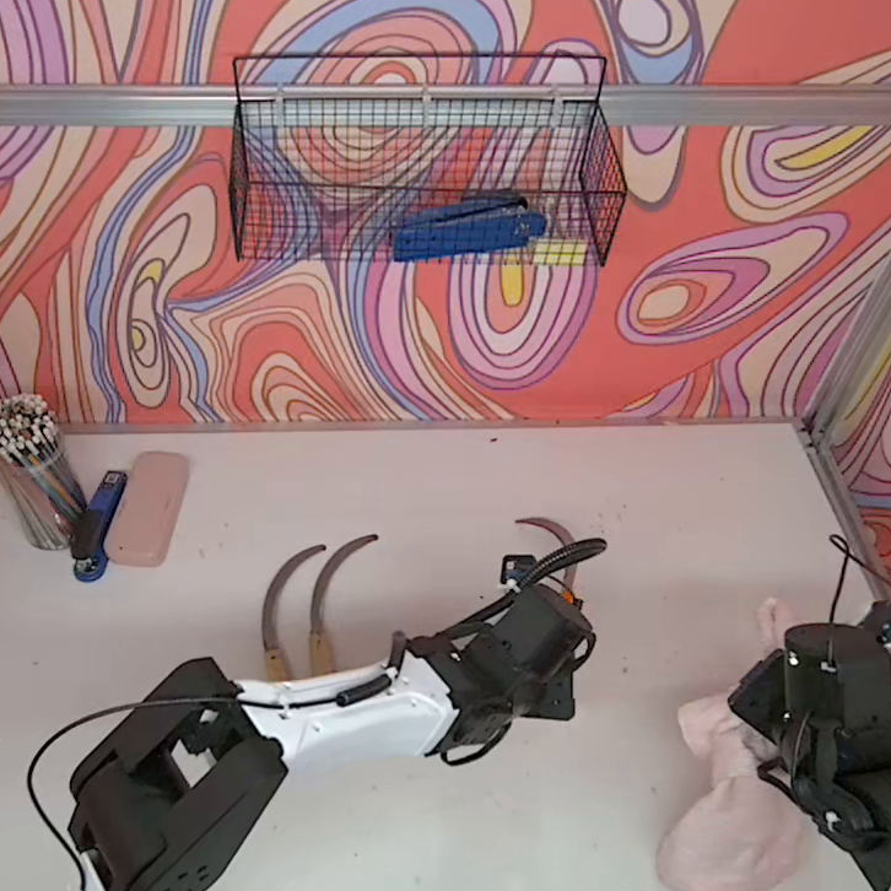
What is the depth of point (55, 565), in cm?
108.4
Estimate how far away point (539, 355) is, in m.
1.191
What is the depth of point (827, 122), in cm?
95.7
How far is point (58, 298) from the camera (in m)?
1.110
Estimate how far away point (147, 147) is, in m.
0.968
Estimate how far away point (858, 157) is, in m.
0.984
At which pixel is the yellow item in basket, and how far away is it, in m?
(549, 252), 0.860 m
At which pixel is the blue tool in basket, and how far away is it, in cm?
(511, 221), 87.5 cm
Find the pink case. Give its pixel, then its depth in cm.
(145, 530), 108.7 cm
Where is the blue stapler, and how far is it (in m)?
(88, 525), 1.075 m
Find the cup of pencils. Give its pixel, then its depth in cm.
(21, 436), 96.6 cm
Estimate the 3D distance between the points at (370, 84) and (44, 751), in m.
0.730
